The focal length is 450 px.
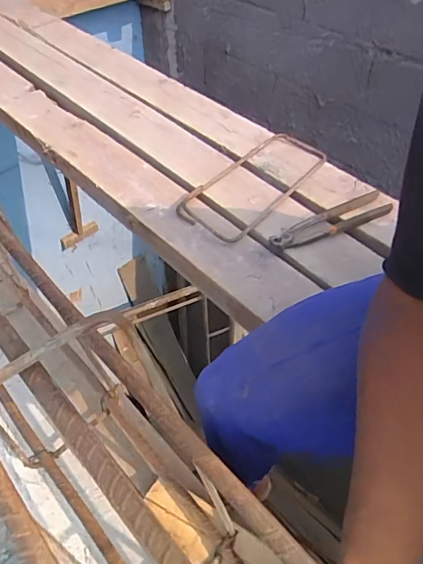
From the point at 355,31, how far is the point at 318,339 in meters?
1.23

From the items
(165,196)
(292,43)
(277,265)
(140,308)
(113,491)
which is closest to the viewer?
(113,491)

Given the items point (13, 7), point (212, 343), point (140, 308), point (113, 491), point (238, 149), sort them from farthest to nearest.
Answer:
point (212, 343), point (140, 308), point (13, 7), point (238, 149), point (113, 491)

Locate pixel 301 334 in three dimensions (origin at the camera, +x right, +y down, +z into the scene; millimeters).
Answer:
(99, 58, 496)

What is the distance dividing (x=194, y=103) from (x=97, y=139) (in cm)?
22.3

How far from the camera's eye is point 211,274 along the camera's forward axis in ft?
2.21

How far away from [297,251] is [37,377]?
508mm

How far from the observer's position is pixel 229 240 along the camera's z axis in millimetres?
707

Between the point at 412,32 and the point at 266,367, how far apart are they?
1210 mm

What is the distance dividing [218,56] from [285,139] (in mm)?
1094

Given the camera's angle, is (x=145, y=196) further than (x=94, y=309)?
No

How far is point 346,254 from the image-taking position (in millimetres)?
697

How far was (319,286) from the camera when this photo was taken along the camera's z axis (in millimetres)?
656

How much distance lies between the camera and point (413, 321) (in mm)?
358

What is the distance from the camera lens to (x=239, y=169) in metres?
0.83

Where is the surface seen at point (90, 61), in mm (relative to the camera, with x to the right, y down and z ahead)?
(-293, -535, 1099)

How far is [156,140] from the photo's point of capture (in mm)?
891

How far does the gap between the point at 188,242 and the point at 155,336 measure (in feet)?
7.32

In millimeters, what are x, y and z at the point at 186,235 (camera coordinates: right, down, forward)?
(-40, -74, 725)

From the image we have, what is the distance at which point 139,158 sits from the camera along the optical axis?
86.6cm

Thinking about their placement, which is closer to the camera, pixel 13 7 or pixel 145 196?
pixel 145 196

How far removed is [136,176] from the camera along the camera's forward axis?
0.82 m

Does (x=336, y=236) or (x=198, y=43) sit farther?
(x=198, y=43)
